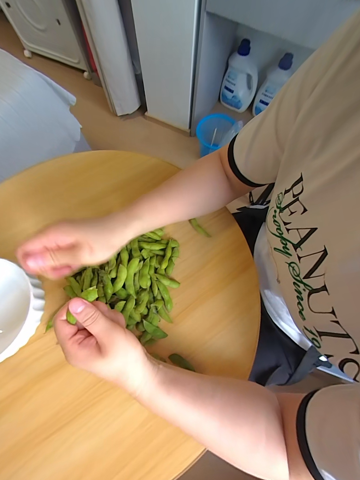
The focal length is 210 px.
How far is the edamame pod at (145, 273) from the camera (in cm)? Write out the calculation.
Edge pixels: (145, 259), (147, 288)
Actual span ~ 4.9 cm
Apparent span = sqrt((147 - 145)**2 + (288 - 259)**2) = 29 px
Depth = focal length * actual span / apparent span = 210 * 4.9 / 29 = 35.5 cm
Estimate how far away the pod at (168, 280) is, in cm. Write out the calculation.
Edge pixels: (154, 274), (179, 286)
Actual span ~ 4.7 cm
Apparent span = sqrt((179 - 154)**2 + (286 - 274)**2) = 28 px
Depth = focal length * actual span / apparent span = 210 * 4.7 / 28 = 35.2 cm
